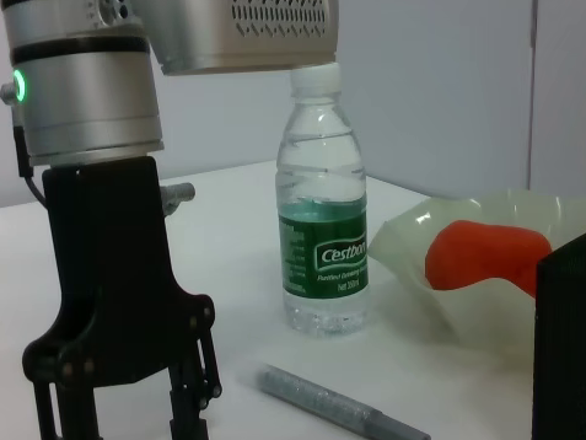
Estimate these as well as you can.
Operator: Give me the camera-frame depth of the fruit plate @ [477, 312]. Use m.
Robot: Approximately 0.437 meters.
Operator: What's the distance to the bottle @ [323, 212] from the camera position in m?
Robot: Somewhere near 0.468 meters.
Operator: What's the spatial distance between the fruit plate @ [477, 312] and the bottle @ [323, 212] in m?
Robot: About 0.111 meters, straight-line.
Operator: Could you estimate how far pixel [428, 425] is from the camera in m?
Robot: I'd say 0.393 meters.
